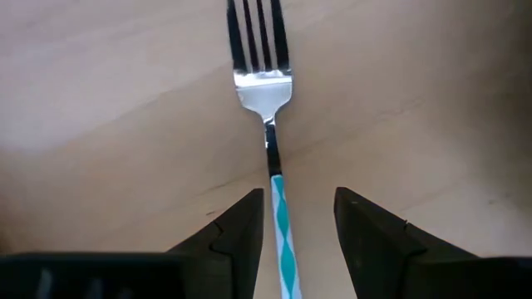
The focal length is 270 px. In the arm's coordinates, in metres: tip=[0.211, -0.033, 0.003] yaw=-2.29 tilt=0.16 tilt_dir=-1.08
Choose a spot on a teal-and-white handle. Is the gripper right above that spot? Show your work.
Teal-and-white handle: at (281, 218)
Spot straight below the gripper: (289, 188)
Offset right in the picture ≈ -0.004 m
Offset up in the picture ≈ -0.014 m
Picture right, in the arm's axes = (cos(yaw), sin(yaw)) = (cos(-2.29), sin(-2.29)) = (-0.659, -0.752)
Picture up, in the arm's axes = (-sin(yaw), cos(yaw)) = (0.752, -0.659)
Move = offset right × picture right + offset up × picture up = -0.004 × (-0.659, -0.752) + (-0.014) × (0.752, -0.659) = (-0.008, 0.012) m
Target = tip + move = (0.211, -0.033) + (-0.008, 0.012) = (0.203, -0.021) m
Distance to move = √((-0.008)² + 0.012²) = 0.014 m
Lined up (within 0.02 m)? 0.014 < 0.02, so yes
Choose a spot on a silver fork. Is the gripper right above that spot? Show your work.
Silver fork: at (263, 83)
Spot straight below the gripper: (289, 188)
Offset right in the picture ≈ -0.011 m
Offset up in the picture ≈ 0.046 m
Picture right, in the arm's axes = (cos(yaw), sin(yaw)) = (cos(-2.29), sin(-2.29)) = (-0.659, -0.752)
Picture up, in the arm's axes = (-sin(yaw), cos(yaw)) = (0.752, -0.659)
Move = offset right × picture right + offset up × picture up = -0.011 × (-0.659, -0.752) + 0.046 × (0.752, -0.659) = (0.042, -0.022) m
Target = tip + move = (0.211, -0.033) + (0.042, -0.022) = (0.253, -0.055) m
Distance to move = √(0.042² + (-0.022)²) = 0.047 m
Lined up (within 0.02 m)? 0.047 ≥ 0.02, so no
